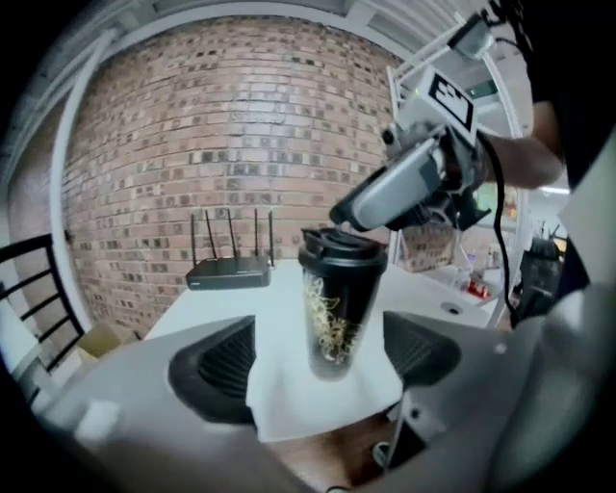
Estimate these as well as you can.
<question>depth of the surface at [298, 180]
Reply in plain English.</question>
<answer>The surface at [298, 180] sits 59.8 cm from the camera.</answer>
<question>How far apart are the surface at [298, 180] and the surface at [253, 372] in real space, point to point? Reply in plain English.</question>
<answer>Measured point to point, the surface at [298, 180] and the surface at [253, 372] are 63.7 cm apart.</answer>
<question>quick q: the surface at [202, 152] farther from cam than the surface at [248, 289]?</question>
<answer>Yes</answer>
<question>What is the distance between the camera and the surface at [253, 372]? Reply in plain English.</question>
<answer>Along the camera's viewing axis, the surface at [253, 372] is 15.9 cm out.</answer>
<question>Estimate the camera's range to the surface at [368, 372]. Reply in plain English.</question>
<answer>The surface at [368, 372] appears at a camera distance of 16.5 cm.</answer>
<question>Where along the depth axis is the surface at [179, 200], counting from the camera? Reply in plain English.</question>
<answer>From where the picture was taken, the surface at [179, 200] is about 47.7 cm away.</answer>
